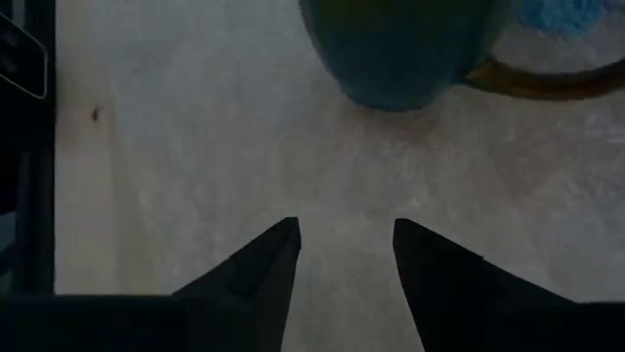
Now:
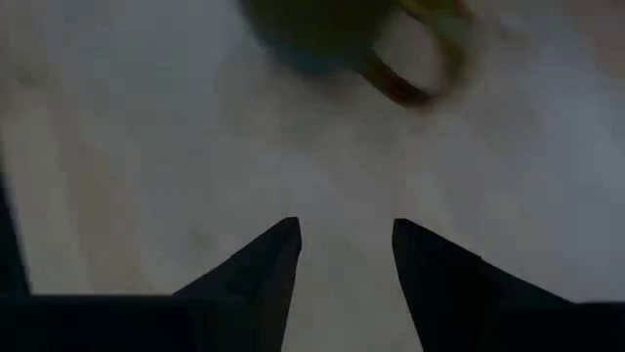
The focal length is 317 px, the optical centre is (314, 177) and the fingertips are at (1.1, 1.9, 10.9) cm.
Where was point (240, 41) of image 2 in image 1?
[313, 79]
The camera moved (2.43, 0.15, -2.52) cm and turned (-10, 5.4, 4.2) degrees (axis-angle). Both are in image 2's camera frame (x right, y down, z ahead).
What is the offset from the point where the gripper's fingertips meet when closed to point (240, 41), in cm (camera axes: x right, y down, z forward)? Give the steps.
Match in image 1: (313, 79)
Lens distortion: small
Without the rotation = (313, 79) rotated by (10, -5.4, -4.2) degrees = (272, 15)
Disparity in x = 272 - 240 = 32 px
Pixels from centre = 272 - 314 = -42 px
Depth = (focal length · move right - pixels from centre · move ahead) / disparity = (317 · 2.43 - (-42) · (-2.52)) / 32 = (770.31 - 105.84) / 32 = 664.47 / 32 = 20.8 cm
Right of the camera = (x - centre x) · depth / focal length = (240 - 314) · 20.8 / 317 = -4.9 cm
Down from the camera = (y - centre y) · depth / focal length = (41 - 177) · 20.8 / 317 = -8.9 cm
From the fingertips = (right, down, depth) - fingertips = (-4.9, -8.9, 20.8) - (1.1, 1.9, 10.9) = (-6.0, -10.8, 9.9) cm
Is that point where the fingertips would close? no
